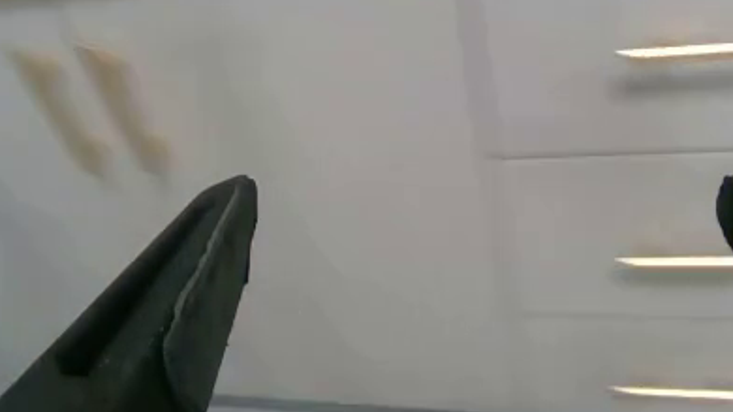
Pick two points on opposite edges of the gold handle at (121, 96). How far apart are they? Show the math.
Actual span ≈ 14.3 cm
Edge pixels: (97, 48), (160, 170)
Apparent span = √((160 - 97)² + (170 - 48)²) = 137 px
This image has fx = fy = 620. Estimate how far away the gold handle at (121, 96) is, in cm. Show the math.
Distance from the camera = focal length × actual span / apparent span = 620 × 14.3 / 137 = 64.7 cm
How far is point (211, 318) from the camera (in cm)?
10.3
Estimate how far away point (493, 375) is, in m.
0.832
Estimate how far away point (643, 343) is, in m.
0.743
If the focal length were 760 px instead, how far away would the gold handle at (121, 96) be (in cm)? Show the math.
Distance from the camera = focal length × actual span / apparent span = 760 × 14.3 / 137 = 79.3 cm
